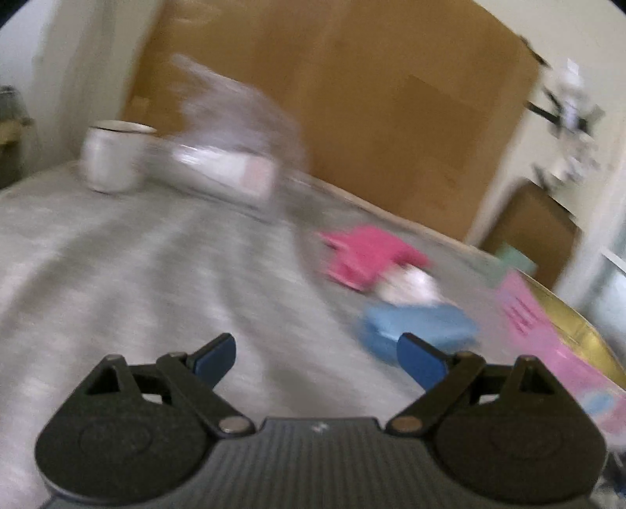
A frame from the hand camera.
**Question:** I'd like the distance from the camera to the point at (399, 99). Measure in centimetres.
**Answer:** About 42 cm.

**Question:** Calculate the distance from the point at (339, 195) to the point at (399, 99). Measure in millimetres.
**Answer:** Around 203 mm, point to point.

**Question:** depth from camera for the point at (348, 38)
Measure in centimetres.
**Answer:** 36 cm from the camera.

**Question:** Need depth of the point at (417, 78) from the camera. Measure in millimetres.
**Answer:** 394 mm from the camera.

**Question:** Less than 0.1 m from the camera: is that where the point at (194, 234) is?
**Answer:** no

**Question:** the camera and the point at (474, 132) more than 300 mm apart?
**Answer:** yes

